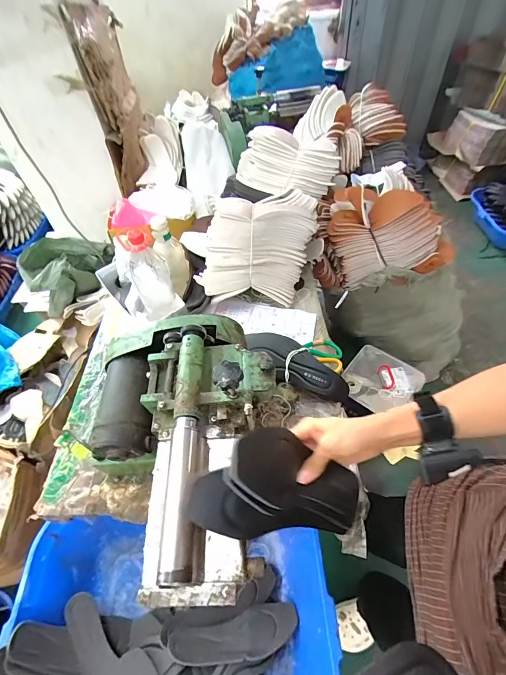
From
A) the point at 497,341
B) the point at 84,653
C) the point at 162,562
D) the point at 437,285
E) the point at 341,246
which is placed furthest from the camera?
the point at 497,341

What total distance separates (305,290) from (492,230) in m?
1.557

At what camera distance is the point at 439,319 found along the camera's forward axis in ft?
3.911

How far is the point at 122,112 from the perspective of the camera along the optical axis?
104.0 centimetres

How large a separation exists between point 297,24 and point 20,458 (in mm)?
2353

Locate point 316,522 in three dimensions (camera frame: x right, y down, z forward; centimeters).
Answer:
(8.0, 23.2, 41.3)

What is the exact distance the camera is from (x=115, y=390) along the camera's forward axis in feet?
1.805

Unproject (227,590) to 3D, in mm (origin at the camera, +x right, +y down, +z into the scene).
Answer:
(-28, 278, 363)

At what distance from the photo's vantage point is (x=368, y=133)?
1.007 metres

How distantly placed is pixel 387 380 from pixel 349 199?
23.62 inches

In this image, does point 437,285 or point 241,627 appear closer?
point 241,627

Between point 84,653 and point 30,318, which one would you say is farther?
point 30,318

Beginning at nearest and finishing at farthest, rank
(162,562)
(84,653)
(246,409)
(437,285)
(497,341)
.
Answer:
(162,562), (246,409), (84,653), (437,285), (497,341)

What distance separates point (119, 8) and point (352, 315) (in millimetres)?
2114

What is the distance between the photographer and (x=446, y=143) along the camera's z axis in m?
2.054

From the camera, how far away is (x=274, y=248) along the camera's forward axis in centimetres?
81.5

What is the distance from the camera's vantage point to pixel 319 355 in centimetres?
78.9

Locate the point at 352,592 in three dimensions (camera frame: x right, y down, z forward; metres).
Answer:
(0.305, 0.781, 1.011)

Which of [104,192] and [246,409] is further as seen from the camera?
[104,192]

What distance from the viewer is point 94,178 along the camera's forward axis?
1.047m

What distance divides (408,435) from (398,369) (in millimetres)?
808

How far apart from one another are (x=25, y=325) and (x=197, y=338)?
169.0 centimetres

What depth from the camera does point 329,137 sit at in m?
0.900
